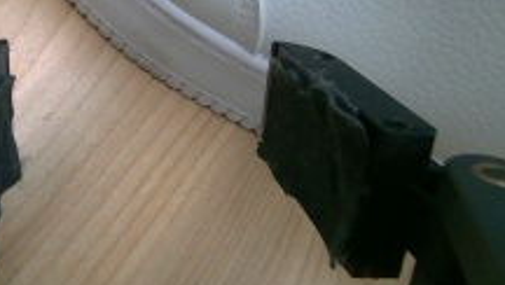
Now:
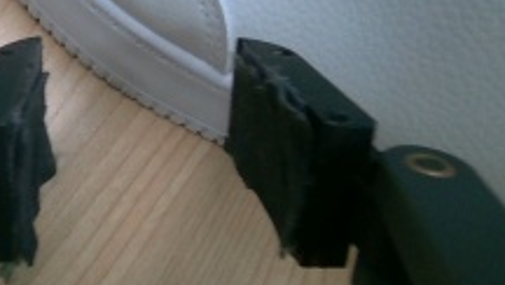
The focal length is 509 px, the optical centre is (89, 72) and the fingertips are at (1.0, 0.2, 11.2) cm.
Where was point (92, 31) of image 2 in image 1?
[127, 14]
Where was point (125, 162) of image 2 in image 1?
[154, 140]
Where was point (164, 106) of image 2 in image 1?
[192, 87]
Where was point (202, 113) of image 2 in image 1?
[228, 94]
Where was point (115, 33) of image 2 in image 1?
[151, 15]
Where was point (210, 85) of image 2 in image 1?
[240, 65]
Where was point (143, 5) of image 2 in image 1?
out of view
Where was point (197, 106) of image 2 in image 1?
[224, 86]
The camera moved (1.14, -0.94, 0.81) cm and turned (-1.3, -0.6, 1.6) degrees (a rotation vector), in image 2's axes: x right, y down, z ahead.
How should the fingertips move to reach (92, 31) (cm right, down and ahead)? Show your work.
In image 1: (127, 14)
Lens distortion: small
Without the rotation = (127, 14) rotated by (1.3, 0.6, -1.6) degrees = (131, 1)
Shift in x = 131 - 92 = 39 px
Pixels from centre = 131 - 89 = 42 px
Depth = (focal length * move right - pixels from centre * move ahead) / shift = (509 * 1.14 - 42 * 0.81) / 39 = (580.26 - 34.02) / 39 = 546.24 / 39 = 14.0 cm
Right of the camera = (x - centre x) * depth / focal length = (92 - 89) * 14.0 / 509 = 0.1 cm
Down from the camera = (y - centre y) * depth / focal length = (31 - 72) * 14.0 / 509 = -1.1 cm
Offset = (right, down, depth) - fingertips = (0.1, -1.1, 14.0) - (1.0, 0.2, 11.2) = (-0.9, -1.3, 2.8) cm
Would the fingertips close on that exact spot? no
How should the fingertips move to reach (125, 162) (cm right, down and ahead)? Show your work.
In image 1: (154, 140)
Lens distortion: small
Without the rotation = (154, 140) rotated by (1.3, 0.6, -1.6) degrees = (161, 126)
Shift in x = 161 - 125 = 36 px
Pixels from centre = 161 - 89 = 72 px
Depth = (focal length * move right - pixels from centre * move ahead) / shift = (509 * 1.14 - 72 * 0.81) / 36 = (580.26 - 58.32) / 36 = 521.94 / 36 = 14.5 cm
Right of the camera = (x - centre x) * depth / focal length = (125 - 89) * 14.5 / 509 = 1.0 cm
Down from the camera = (y - centre y) * depth / focal length = (162 - 72) * 14.5 / 509 = 2.6 cm
Offset = (right, down, depth) - fingertips = (1.0, 2.6, 14.5) - (1.0, 0.2, 11.2) = (0.0, 2.4, 3.3) cm
Would the fingertips close on that exact spot? no
